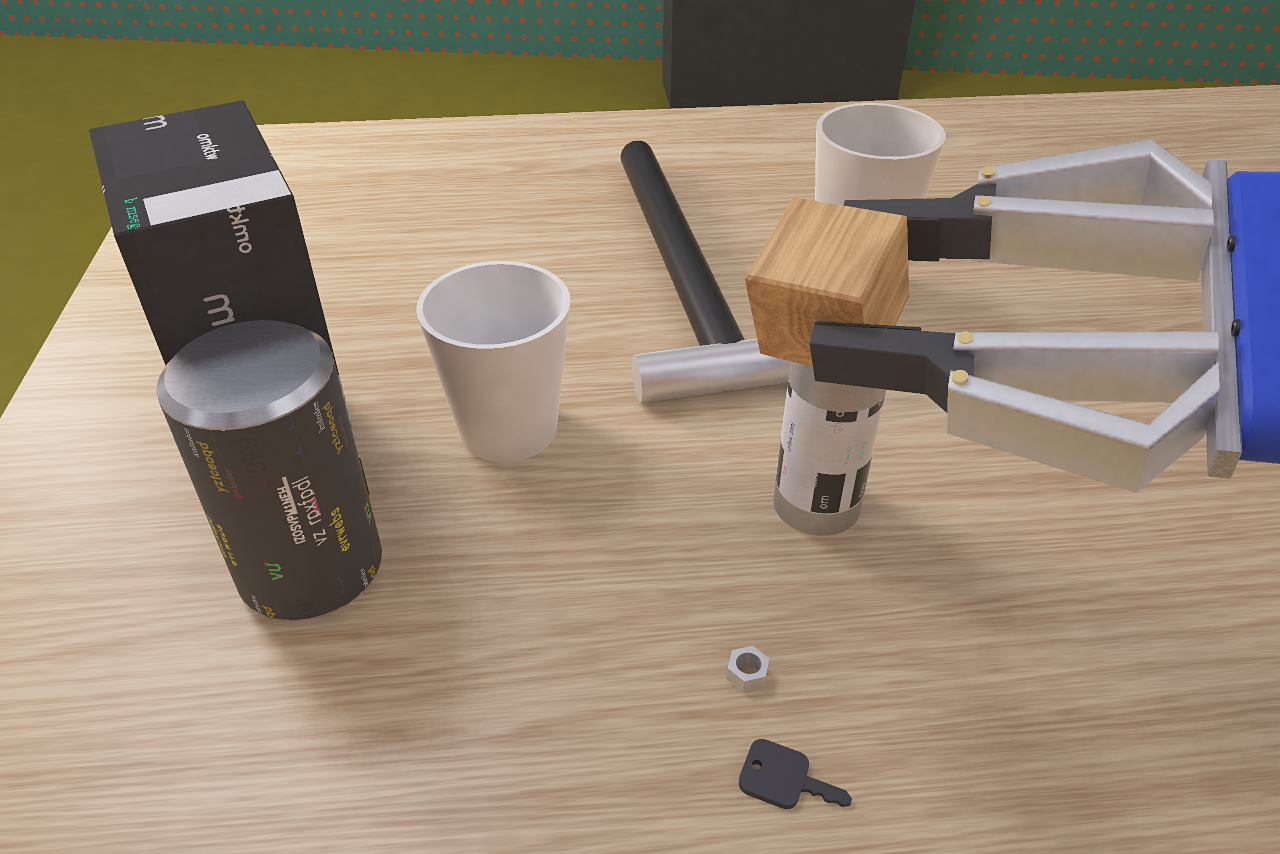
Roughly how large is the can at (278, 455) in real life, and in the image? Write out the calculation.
Actual span ~ 13.1 cm
Endpoints: (224, 326), (341, 607)
Apparent span = sqrt((341 - 224)**2 + (607 - 326)**2) = 304 px
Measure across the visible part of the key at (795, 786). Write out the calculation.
Actual span ~ 2.1 cm
Endpoints: (787, 808), (807, 758)
Apparent span = sqrt((807 - 787)**2 + (808 - 758)**2) = 54 px
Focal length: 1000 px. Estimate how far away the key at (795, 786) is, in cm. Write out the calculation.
Distance from the camera = focal length * actual span / apparent span = 1000 * 2.1 / 54 = 38.9 cm
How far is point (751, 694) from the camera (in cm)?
41.9
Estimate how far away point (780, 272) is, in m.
0.325
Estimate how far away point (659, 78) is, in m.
2.896
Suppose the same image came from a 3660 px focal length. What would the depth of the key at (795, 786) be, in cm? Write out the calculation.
Distance from the camera = focal length * actual span / apparent span = 3660 * 2.1 / 54 = 142.3 cm
